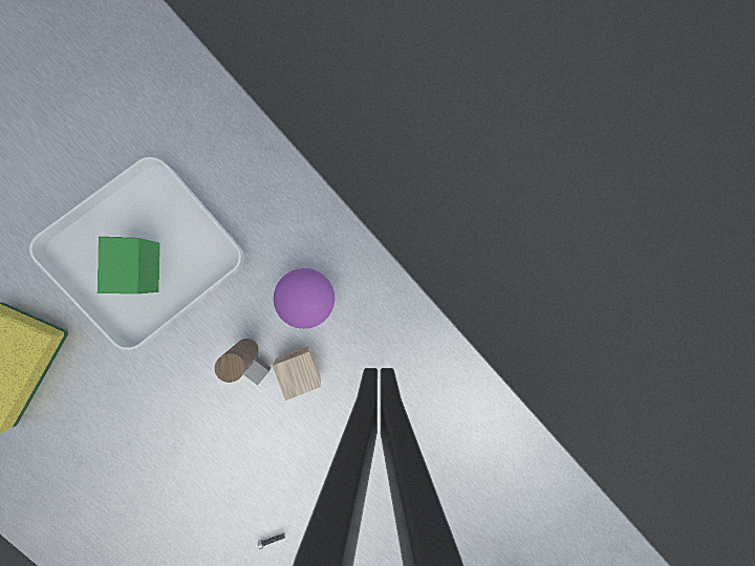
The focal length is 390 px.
the block at [297, 373] observed depth	0.408 metres
axial distance tip to the tray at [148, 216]	0.269 metres
the bolt from fingertips, gripper axes	left: 0.122 metres, down: 0.316 metres and forward: 0.175 metres
forward gap from fingertips along the approach axis to the block at [128, 265]	0.203 metres
